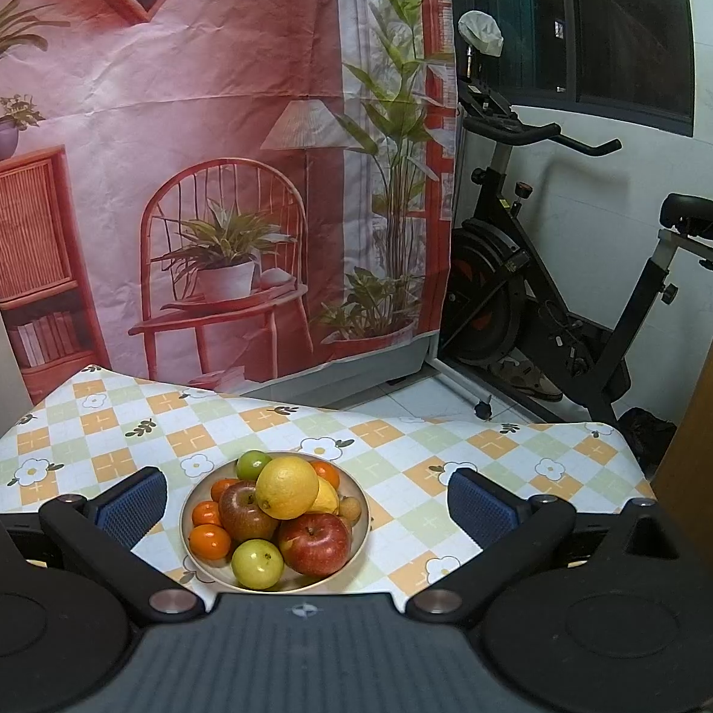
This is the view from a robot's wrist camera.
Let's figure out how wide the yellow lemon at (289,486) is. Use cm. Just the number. 5.6
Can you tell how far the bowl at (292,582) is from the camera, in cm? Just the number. 39.2
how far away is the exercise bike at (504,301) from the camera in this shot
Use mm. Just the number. 1308
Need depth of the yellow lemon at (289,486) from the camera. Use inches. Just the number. 15.3
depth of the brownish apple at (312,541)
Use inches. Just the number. 14.8
